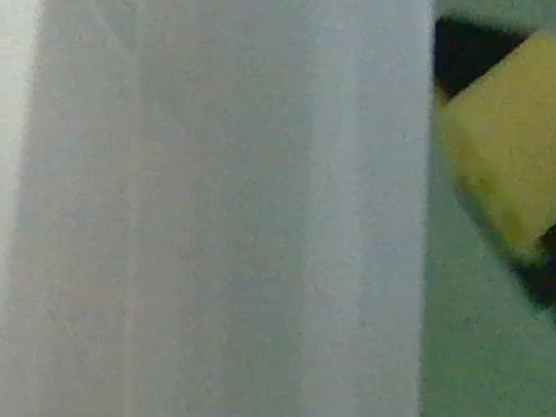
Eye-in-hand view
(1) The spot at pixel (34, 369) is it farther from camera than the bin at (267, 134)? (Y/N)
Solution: Y
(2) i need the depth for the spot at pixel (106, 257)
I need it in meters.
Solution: I'd say 0.087 m.
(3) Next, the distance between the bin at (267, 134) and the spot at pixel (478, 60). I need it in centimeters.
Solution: Somewhere around 15.8 cm.
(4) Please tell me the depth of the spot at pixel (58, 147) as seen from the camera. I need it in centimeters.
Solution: I'd say 9.9 cm.
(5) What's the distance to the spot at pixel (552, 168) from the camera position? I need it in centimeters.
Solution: About 18.4 cm from the camera.
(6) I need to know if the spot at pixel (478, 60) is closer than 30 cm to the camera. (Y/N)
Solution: Y
